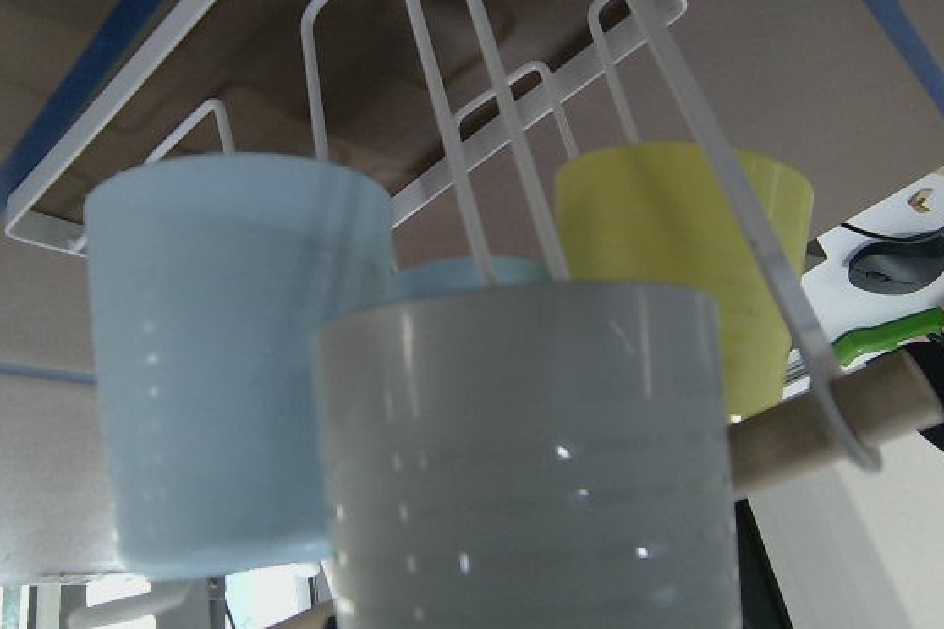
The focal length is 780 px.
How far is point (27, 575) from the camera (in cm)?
68.3
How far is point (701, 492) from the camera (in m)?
0.113
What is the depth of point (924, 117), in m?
0.391
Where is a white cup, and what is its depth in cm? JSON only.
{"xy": [525, 460], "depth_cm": 10.3}
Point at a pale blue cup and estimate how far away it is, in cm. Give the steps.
Pixel: (224, 256)
Opposite edges: (235, 154), (257, 566)
Span in the image = √((257 - 235)² + (566 - 154)²) = 413 px
Physical span ≈ 8.4 cm
Depth = focal length × physical span / span in the image = 780 × 8.4 / 413 = 15.9 cm
